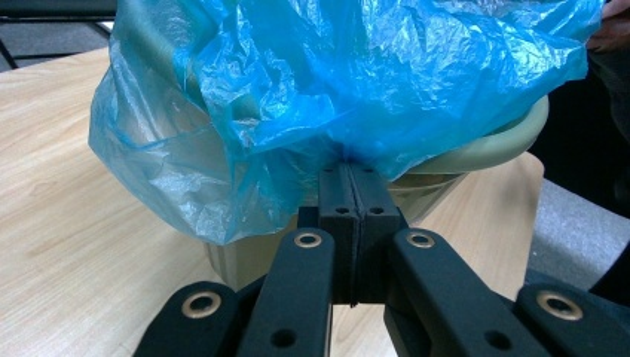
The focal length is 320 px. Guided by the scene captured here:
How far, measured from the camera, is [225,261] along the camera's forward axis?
22.6 cm

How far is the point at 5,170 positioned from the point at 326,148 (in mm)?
336

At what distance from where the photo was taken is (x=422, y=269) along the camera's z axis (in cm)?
6.3

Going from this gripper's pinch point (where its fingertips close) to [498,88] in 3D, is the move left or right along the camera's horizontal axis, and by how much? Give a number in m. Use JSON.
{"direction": "right", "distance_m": 0.049}

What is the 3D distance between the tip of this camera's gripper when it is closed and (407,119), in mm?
39

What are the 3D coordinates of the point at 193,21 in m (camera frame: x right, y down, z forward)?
(-0.044, -0.057, 0.117)

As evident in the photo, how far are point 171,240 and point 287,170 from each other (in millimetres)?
206

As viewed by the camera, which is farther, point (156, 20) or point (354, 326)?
point (354, 326)

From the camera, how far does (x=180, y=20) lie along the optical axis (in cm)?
11.8

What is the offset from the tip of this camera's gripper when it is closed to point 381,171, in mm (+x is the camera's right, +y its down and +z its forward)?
(14, -10, 1)

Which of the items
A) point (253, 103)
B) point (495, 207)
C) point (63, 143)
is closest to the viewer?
point (253, 103)

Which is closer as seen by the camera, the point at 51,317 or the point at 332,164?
the point at 332,164

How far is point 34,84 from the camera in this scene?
37.3cm

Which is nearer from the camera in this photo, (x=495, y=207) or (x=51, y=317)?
(x=51, y=317)

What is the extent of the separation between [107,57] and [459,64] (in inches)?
19.20

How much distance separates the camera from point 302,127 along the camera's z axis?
99mm

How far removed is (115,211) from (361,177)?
0.880ft

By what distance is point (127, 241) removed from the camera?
0.881 feet

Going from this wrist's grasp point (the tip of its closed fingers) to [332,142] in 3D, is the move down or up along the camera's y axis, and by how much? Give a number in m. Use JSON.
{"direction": "up", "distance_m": 0.019}

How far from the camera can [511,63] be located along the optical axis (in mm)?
104

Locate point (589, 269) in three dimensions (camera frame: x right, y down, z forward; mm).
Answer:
(1002, 333, 1170)

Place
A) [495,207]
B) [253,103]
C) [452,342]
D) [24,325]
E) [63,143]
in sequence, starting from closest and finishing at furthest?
[452,342] → [253,103] → [24,325] → [63,143] → [495,207]

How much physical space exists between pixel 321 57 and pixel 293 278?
75 millimetres

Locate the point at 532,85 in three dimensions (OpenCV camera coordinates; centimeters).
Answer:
(7.1, -3.0, 10.4)

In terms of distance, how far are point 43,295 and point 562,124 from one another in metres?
1.297

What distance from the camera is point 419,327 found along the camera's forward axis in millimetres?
69

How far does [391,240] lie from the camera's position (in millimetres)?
75
